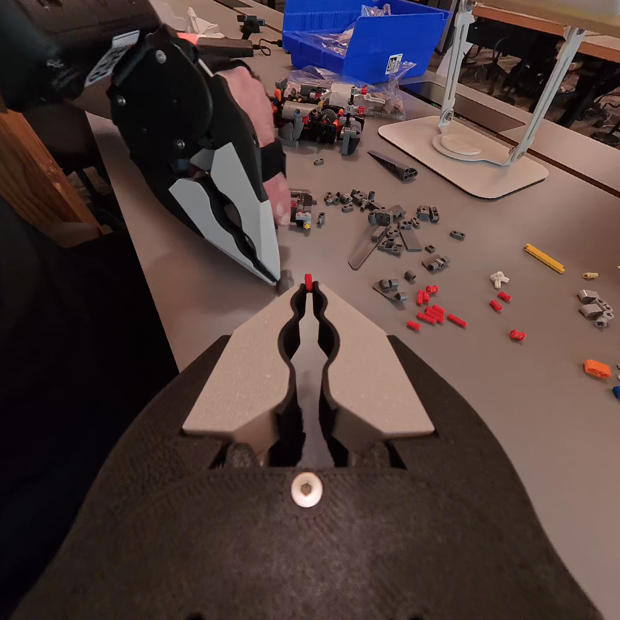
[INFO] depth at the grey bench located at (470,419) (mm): 67
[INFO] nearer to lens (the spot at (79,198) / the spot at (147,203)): spot at (147,203)
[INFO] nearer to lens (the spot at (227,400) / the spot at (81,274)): spot at (227,400)
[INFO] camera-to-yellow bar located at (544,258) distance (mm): 269
